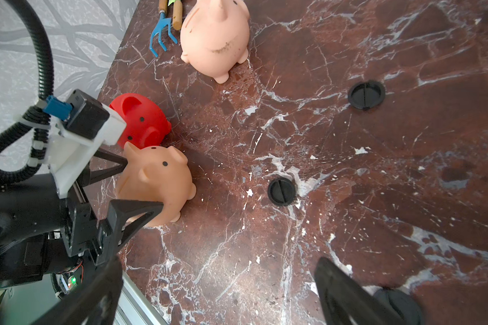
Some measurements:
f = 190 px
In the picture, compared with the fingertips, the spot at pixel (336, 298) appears lower.
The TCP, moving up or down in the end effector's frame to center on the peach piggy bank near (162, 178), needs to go 5.7 cm down.
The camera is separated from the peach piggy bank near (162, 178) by 26.3 cm.
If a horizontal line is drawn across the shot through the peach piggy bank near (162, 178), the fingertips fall below it.
